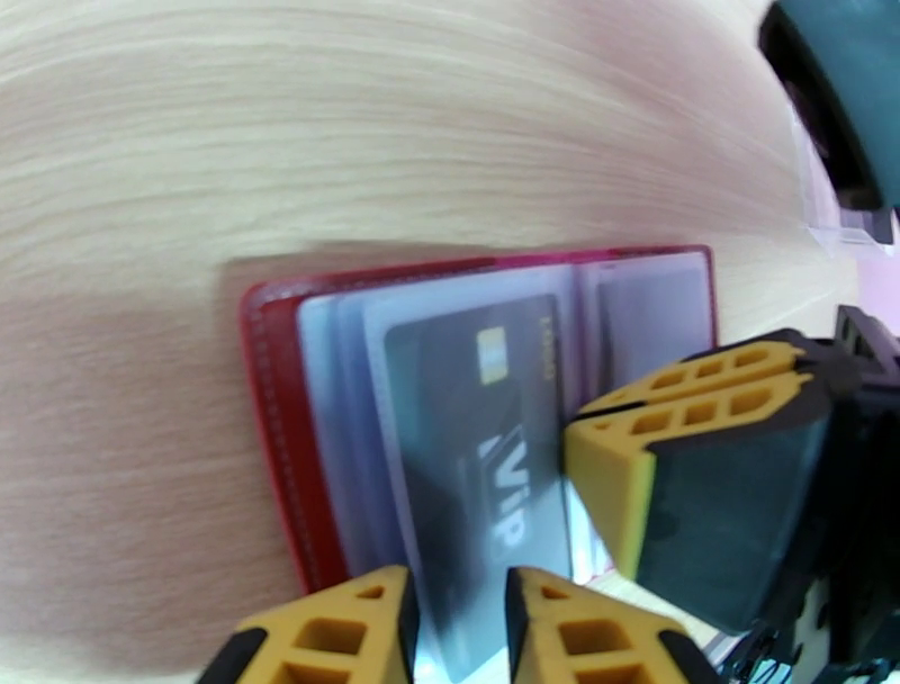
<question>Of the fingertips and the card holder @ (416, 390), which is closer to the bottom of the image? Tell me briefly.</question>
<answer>The fingertips are nearer the bottom of the image than the card holder @ (416, 390).</answer>
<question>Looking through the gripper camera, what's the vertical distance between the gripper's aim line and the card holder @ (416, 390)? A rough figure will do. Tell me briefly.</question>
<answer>Just 36 mm up.</answer>
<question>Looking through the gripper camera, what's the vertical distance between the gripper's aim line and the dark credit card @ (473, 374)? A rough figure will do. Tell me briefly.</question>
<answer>Just 35 mm up.</answer>
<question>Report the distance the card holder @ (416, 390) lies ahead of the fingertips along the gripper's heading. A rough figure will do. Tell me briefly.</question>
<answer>The card holder @ (416, 390): 19 mm.</answer>
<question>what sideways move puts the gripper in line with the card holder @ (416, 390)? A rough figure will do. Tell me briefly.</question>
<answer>I'd say 10 mm left.</answer>
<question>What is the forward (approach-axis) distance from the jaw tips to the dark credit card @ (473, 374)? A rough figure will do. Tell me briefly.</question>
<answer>Looks like 27 mm.</answer>
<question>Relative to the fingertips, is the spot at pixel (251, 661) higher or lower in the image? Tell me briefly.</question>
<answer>In the image, the spot at pixel (251, 661) appears lower than the fingertips.</answer>
